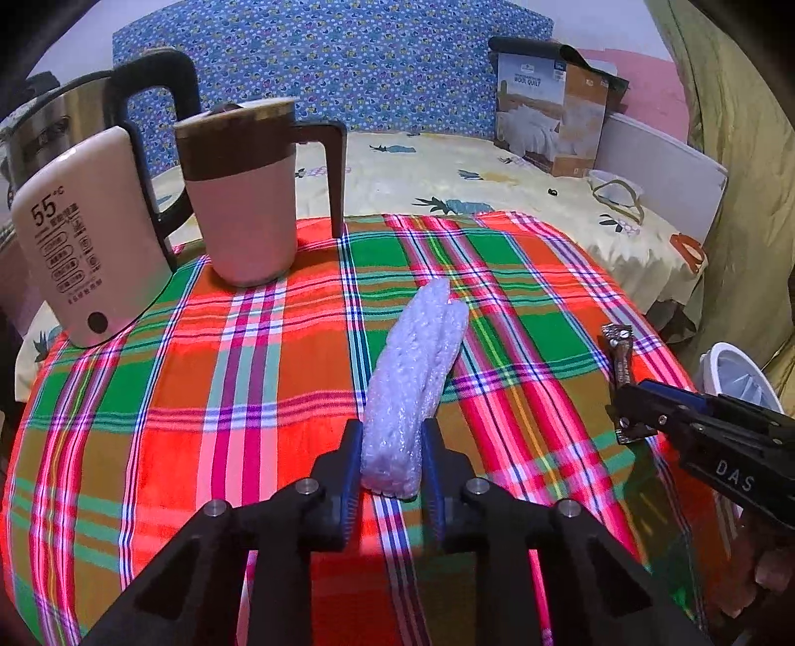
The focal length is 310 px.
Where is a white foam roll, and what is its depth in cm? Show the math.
Location: (423, 348)
Endpoints: (371, 374), (441, 394)
Apparent span = √((441 - 371)² + (394 - 374)²) = 73 px
Physical span ≈ 3.4 cm
Depth = focal length · physical span / apparent span = 310 · 3.4 / 73 = 14.4 cm
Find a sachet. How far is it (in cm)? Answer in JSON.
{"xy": [619, 348], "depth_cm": 17.1}
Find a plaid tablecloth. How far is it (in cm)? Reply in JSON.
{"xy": [199, 378], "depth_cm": 15.3}
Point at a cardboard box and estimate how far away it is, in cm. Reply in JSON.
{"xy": [547, 114], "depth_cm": 79.1}
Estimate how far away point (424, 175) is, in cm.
68.8
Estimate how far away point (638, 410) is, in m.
0.125
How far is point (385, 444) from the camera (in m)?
0.109
